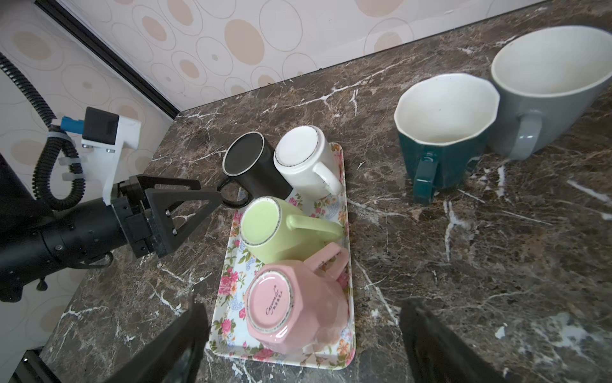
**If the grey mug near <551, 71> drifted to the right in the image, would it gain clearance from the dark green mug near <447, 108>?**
yes

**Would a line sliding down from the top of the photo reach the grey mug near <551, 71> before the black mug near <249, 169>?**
yes

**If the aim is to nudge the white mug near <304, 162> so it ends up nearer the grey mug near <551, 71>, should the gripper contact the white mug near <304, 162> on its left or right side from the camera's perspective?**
left

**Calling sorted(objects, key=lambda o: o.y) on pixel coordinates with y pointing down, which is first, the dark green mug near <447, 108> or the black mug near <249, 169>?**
the dark green mug

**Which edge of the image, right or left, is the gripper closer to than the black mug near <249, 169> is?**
right

